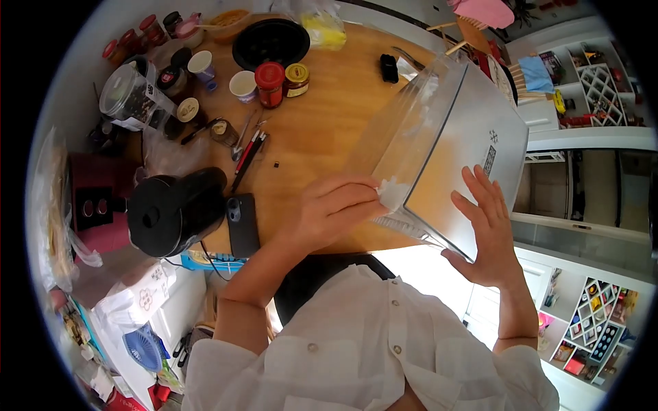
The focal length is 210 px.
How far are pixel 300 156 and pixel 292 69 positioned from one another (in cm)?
23.1

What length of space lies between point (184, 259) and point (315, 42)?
2.949ft

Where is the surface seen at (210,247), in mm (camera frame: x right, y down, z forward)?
(-363, 101, 474)

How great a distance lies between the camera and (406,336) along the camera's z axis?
210mm

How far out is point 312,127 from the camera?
1.727ft

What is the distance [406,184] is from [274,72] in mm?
357

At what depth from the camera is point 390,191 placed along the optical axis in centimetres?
21.7

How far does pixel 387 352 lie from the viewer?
188mm

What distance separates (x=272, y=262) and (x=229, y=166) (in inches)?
13.70

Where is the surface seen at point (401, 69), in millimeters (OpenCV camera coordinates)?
(195, -494, 596)

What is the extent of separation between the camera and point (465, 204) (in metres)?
0.21

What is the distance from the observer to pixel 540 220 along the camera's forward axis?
157.2cm

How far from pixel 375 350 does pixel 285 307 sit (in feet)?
1.18

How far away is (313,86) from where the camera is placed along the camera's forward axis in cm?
51.7

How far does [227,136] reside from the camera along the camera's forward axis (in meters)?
0.41

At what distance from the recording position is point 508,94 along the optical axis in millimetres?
1293

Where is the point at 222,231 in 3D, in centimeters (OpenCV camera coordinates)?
(-32.2, 5.6, 48.1)
